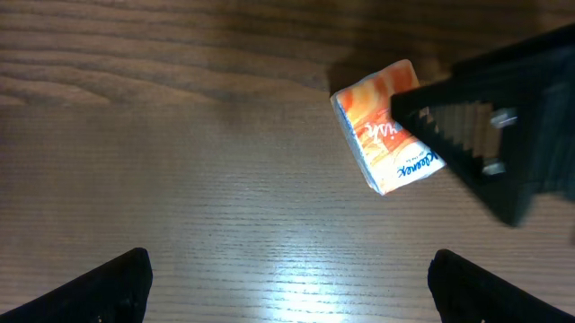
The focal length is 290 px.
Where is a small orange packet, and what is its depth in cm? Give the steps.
Position in the image: (396, 160)
Edge pixels: (368, 76), (412, 182)
Size in pixels = √((412 − 368)² + (182 − 76)²) = 115 px
Actual size ≈ 7.2 cm
Distance from the camera = focal length × actual size ÷ size in pixels = 290 × 7.2 ÷ 115 = 18.2 cm
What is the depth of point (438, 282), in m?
0.090
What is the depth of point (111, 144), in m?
0.208
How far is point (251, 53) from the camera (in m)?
0.202
